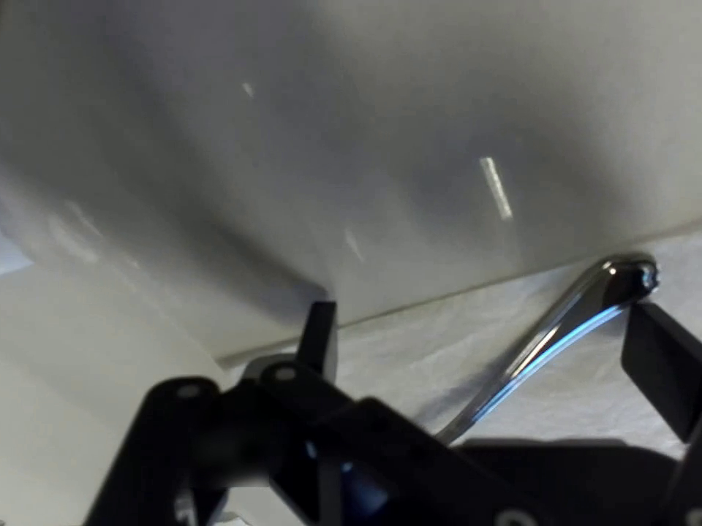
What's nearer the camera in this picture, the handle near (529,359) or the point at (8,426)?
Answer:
the handle near (529,359)
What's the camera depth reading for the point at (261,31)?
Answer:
10.8 cm
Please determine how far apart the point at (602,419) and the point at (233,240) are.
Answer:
15.2 cm
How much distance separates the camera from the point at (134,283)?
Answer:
16.0 cm
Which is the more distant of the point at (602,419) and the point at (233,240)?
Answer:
the point at (602,419)
